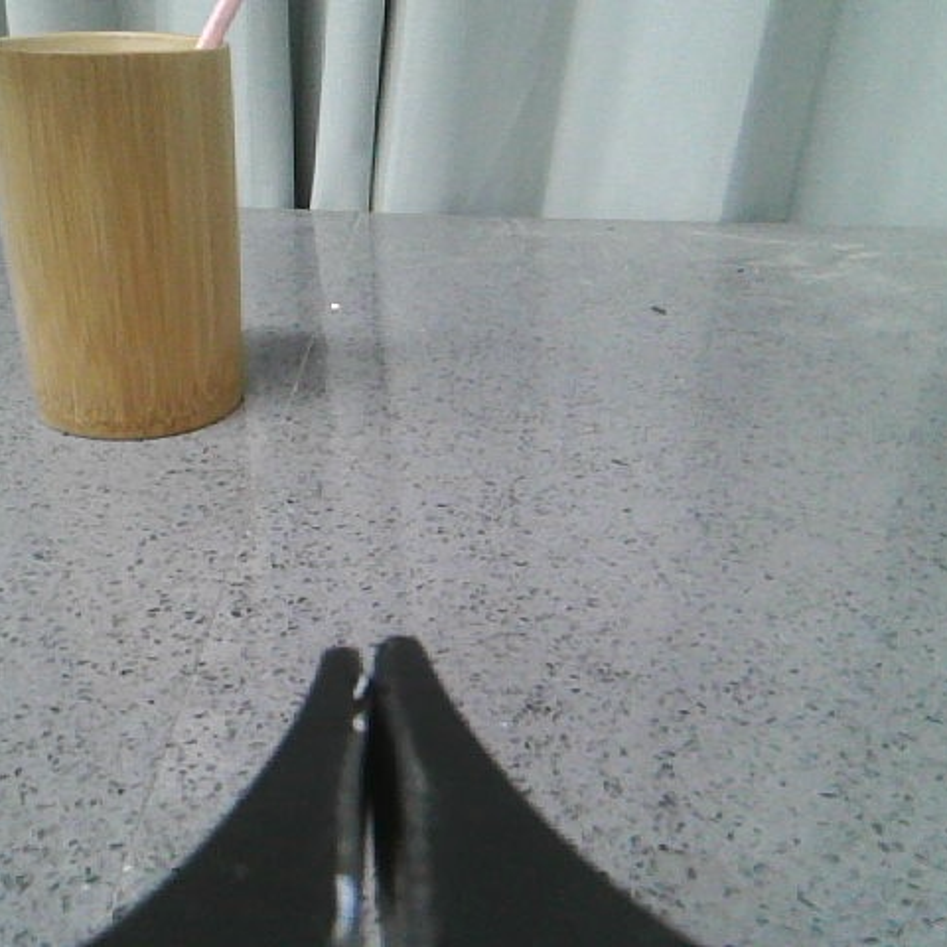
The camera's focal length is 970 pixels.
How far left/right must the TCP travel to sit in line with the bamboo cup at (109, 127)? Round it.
8 centimetres left.
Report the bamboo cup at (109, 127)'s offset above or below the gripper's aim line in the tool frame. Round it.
6 centimetres up.
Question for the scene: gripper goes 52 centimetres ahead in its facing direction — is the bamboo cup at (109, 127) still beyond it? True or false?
False.
